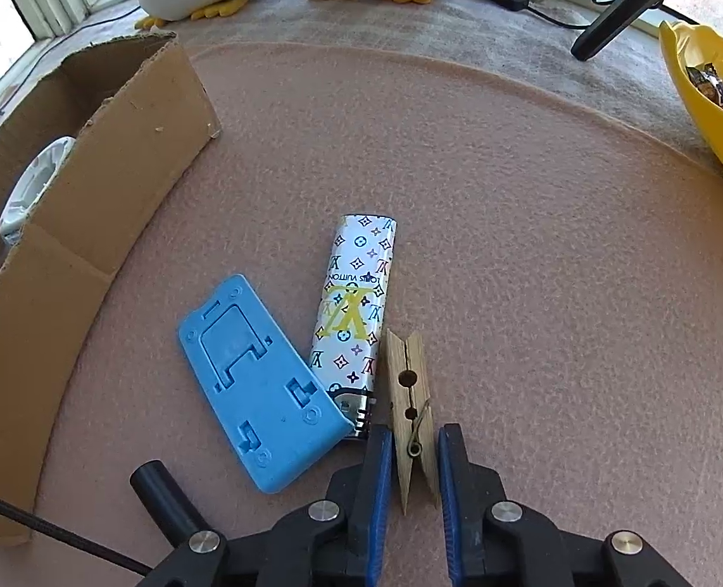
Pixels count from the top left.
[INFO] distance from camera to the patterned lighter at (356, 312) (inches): 5.2
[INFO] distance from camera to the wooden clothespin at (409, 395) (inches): 4.7
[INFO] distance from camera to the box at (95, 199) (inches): 5.2
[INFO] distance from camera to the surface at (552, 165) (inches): 6.3
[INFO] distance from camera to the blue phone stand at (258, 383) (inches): 4.9
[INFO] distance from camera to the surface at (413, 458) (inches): 4.6
